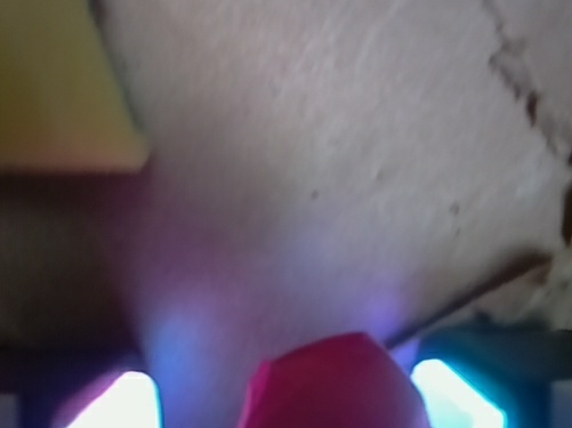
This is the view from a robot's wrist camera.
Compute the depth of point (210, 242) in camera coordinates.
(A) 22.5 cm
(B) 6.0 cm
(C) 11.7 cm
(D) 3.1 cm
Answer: B
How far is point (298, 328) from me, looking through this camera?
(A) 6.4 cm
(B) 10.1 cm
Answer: A
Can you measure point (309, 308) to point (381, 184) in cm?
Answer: 2.4 cm
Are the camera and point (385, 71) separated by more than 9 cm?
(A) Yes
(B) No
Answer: B
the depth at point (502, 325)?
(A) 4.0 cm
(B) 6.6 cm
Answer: B
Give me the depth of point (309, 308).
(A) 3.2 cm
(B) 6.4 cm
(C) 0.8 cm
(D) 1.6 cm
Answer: B
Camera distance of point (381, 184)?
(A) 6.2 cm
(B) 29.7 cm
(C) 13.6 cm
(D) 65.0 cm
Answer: A
